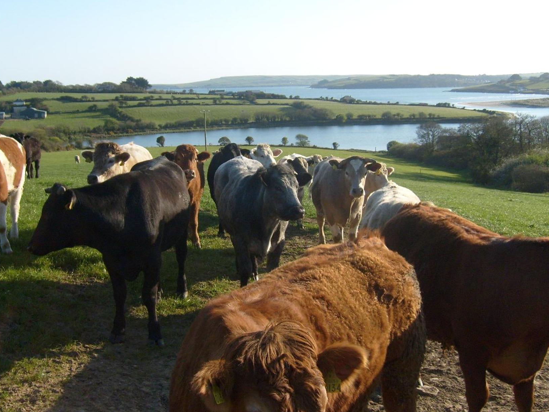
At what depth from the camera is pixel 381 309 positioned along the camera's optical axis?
3589 millimetres

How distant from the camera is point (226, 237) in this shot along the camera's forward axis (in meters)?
11.3

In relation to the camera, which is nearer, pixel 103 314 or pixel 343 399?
pixel 343 399

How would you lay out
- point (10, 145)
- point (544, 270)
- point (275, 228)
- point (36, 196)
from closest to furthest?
1. point (544, 270)
2. point (275, 228)
3. point (10, 145)
4. point (36, 196)

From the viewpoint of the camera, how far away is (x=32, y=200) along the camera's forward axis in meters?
13.0

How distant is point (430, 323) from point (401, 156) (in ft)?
232

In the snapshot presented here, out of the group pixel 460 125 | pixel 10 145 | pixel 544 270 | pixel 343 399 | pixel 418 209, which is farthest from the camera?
pixel 460 125

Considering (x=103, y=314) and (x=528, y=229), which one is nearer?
(x=103, y=314)

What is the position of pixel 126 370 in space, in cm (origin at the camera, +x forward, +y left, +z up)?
(539, 169, -188)

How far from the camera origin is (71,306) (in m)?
6.50

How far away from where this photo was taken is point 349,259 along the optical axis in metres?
3.90

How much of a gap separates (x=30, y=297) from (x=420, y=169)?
55322 mm

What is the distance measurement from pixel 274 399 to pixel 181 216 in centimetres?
546

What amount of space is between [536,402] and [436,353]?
136cm

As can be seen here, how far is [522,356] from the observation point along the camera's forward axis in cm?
401

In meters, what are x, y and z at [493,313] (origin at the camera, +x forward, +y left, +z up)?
(4.08, -1.87, -0.92)

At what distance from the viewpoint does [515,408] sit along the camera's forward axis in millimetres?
5010

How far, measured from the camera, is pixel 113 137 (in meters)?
70.1

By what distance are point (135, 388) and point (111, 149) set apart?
6061 millimetres

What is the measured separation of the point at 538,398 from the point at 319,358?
3.95 metres

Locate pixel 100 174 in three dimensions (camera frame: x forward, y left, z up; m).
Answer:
(9.51, 3.54, 0.65)

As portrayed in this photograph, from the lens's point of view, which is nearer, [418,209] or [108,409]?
[108,409]

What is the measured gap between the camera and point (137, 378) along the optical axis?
527 cm
